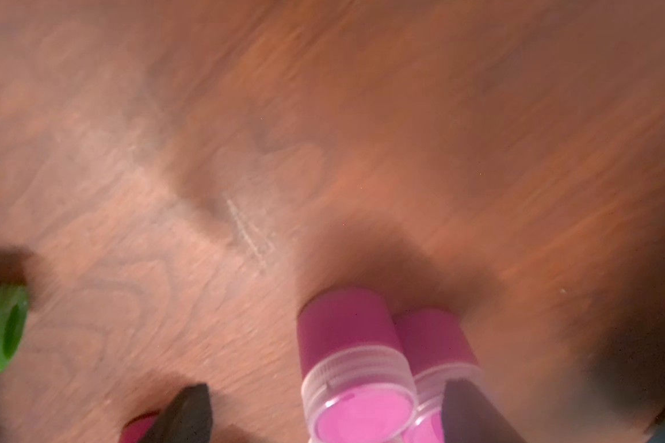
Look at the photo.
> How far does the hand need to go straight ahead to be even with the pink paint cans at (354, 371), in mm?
Roughly 10 mm.
